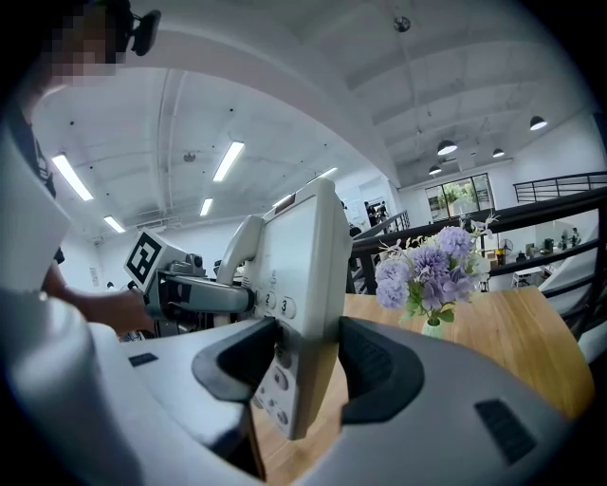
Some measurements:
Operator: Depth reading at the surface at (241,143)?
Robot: approximately 1.9 m
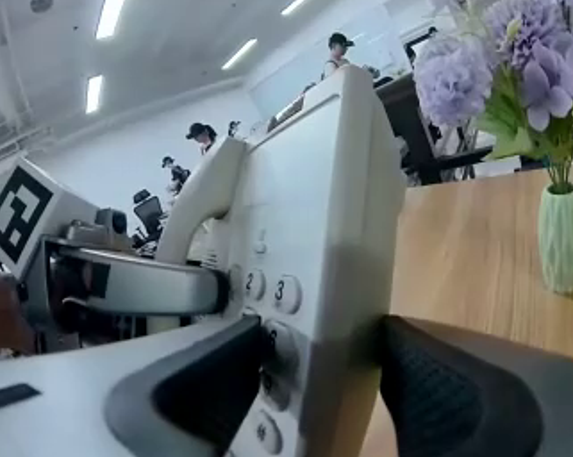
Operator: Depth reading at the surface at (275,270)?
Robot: approximately 0.1 m
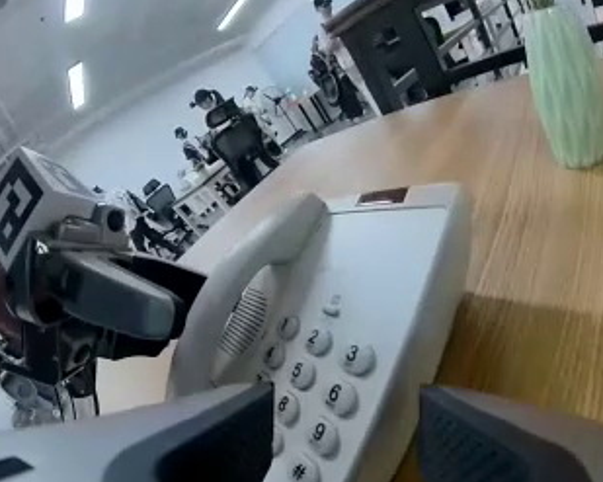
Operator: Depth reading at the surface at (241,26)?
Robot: approximately 5.1 m
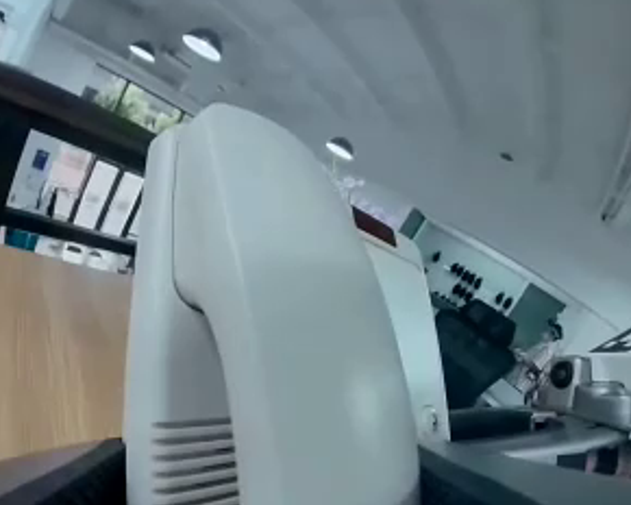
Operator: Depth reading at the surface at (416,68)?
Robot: approximately 4.1 m
